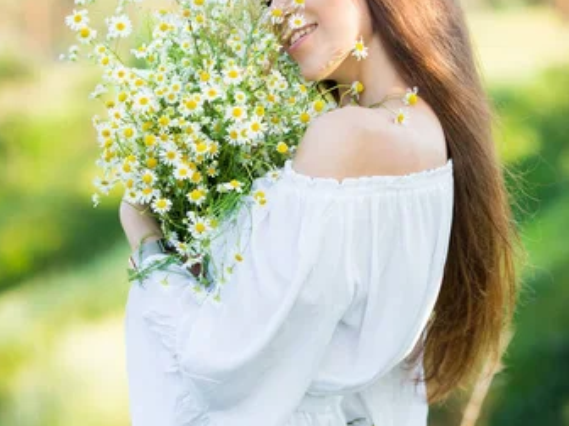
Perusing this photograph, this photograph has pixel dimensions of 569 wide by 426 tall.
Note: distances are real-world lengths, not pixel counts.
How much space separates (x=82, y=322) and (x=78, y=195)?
428cm

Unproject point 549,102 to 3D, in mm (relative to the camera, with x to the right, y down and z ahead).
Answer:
(3945, -1663, 15594)

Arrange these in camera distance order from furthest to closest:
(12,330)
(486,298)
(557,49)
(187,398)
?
(557,49), (12,330), (486,298), (187,398)

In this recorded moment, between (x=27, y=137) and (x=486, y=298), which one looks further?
(x=27, y=137)

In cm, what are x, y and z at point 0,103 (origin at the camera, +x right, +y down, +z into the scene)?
(-442, -170, 1564)

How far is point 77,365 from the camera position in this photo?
10045 millimetres

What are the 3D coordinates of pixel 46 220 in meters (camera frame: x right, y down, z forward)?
(-3.63, 0.12, 15.44)

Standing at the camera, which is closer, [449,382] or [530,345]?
[449,382]

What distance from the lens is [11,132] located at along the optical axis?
15.8m

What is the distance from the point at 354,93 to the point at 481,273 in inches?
18.1

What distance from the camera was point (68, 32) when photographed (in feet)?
54.5

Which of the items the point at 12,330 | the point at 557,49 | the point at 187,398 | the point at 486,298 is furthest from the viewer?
the point at 557,49

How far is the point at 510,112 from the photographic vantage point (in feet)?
49.1

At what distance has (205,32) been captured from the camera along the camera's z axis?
1801 mm

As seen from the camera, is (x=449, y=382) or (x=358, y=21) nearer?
(x=358, y=21)

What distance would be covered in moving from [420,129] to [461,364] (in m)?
0.60

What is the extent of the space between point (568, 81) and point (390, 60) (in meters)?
14.4

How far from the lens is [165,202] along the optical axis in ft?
5.55

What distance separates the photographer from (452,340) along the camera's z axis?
2.12 m

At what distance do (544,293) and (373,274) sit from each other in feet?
42.7

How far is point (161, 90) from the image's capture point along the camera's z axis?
173cm

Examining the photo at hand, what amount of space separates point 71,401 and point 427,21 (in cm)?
840

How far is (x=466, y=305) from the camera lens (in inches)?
82.1
